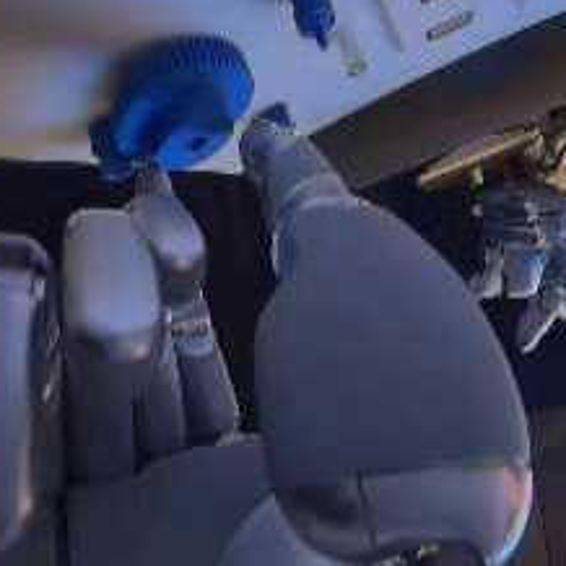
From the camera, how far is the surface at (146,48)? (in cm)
10.5 cm
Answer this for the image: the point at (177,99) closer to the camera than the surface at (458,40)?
yes
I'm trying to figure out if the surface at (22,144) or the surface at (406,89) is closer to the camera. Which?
the surface at (22,144)
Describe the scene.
A grey robotic hand is in the foreground, with its fingertips near a blue, round part with a ridged edge. Other small blue pieces are on or near a pale surface, and another mechanical hand is visible at the right.
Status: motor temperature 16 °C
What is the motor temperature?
16 °C
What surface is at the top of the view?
It is a pale, smooth surface, like a tabletop or board.
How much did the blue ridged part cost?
I can't tell its price from the photo.
